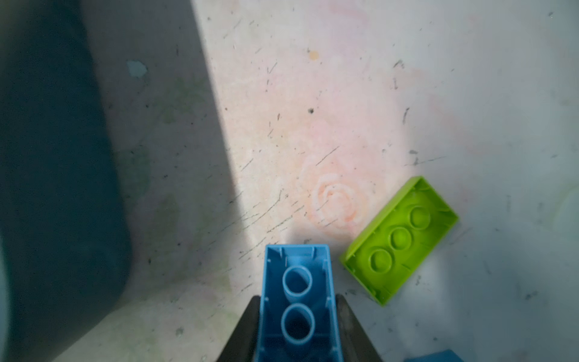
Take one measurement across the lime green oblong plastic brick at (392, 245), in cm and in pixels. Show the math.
Real size ≈ 6.5 cm
Opposite edges: (360, 283), (438, 195)
Size in the image = √((438 − 360)² + (283 − 195)²) = 118 px
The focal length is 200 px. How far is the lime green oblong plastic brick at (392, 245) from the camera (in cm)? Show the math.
Distance = focal length × real size ÷ size in the image = 200 × 6.5 ÷ 118 = 11.0 cm
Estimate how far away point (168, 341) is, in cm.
11.7
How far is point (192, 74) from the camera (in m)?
0.123
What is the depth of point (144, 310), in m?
0.116
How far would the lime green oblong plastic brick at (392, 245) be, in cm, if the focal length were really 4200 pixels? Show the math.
Distance = focal length × real size ÷ size in the image = 4200 × 6.5 ÷ 118 = 231.4 cm
